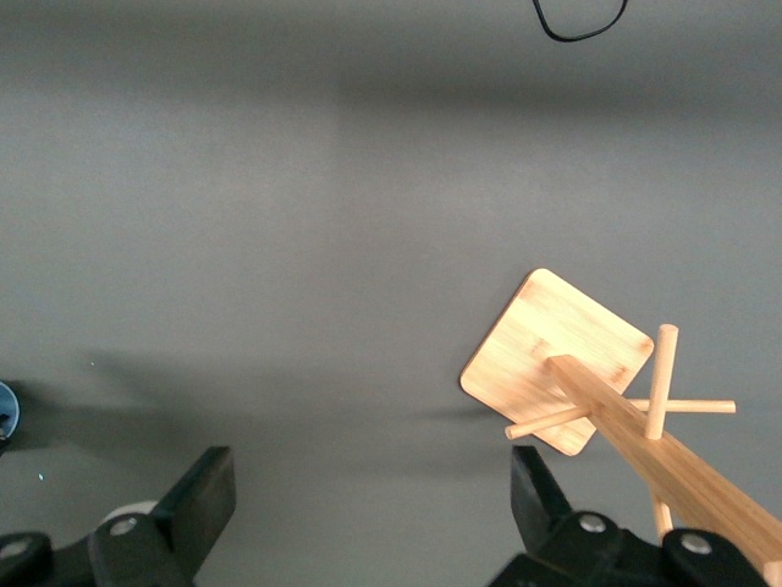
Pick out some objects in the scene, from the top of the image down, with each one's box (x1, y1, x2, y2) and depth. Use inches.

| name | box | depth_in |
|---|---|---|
| wooden mug rack | [461, 269, 782, 587] | 19.4 |
| blue cup | [0, 382, 20, 438] | 21.6 |

